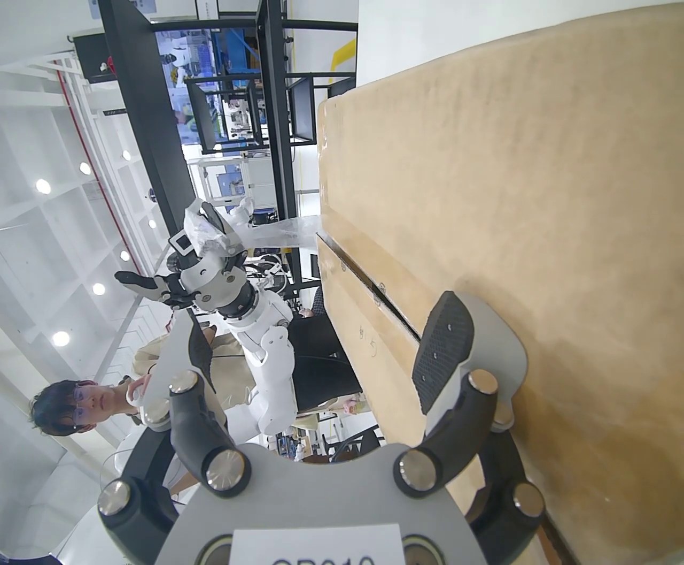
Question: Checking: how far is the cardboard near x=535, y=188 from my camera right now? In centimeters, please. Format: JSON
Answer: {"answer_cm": 6.3}

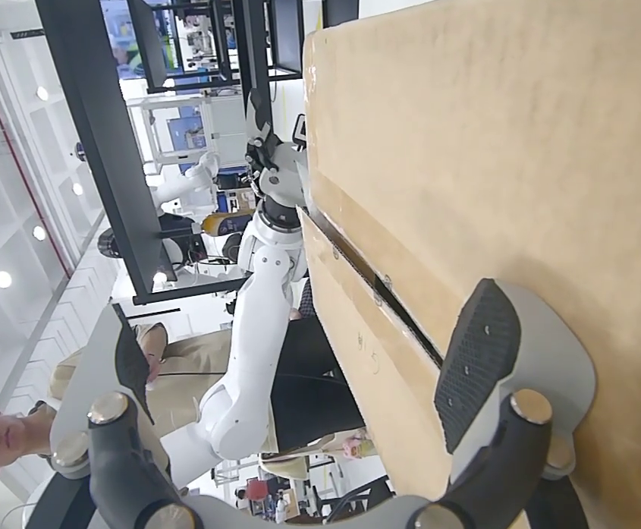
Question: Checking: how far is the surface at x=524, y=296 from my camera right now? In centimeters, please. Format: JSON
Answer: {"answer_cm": 8.4}

